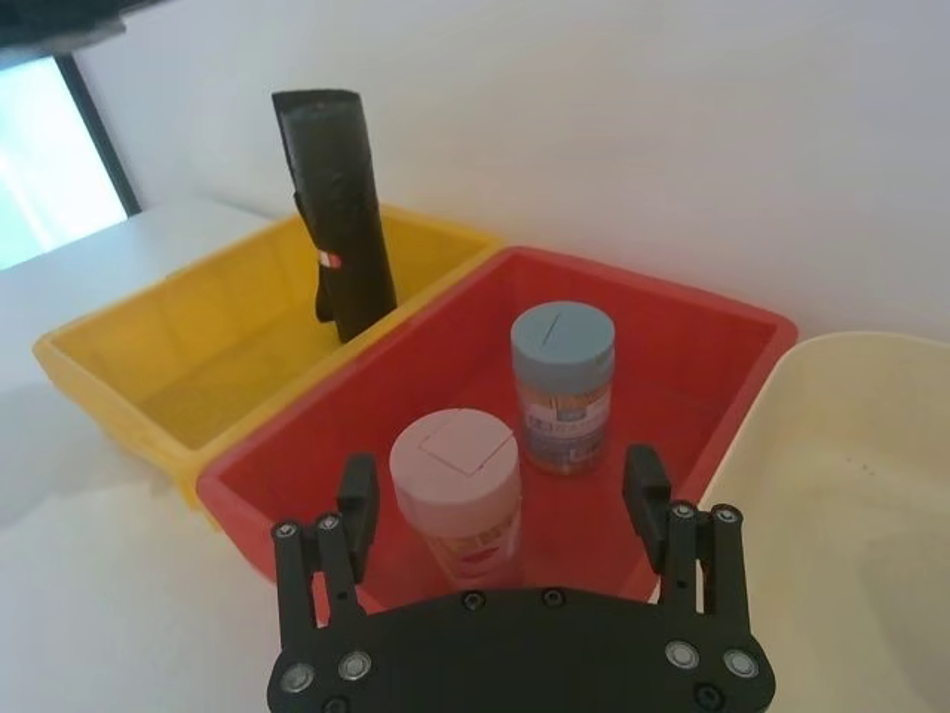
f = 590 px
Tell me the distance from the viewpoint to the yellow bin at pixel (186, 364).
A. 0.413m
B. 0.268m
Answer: A
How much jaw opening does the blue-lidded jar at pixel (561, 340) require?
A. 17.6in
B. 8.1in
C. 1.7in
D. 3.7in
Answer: C
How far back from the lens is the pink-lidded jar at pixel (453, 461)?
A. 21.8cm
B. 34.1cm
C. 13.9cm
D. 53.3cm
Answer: A
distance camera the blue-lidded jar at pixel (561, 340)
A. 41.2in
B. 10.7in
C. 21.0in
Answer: B
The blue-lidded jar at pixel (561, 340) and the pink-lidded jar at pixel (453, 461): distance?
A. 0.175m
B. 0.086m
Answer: B
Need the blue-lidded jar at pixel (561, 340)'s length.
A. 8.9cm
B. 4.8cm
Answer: A
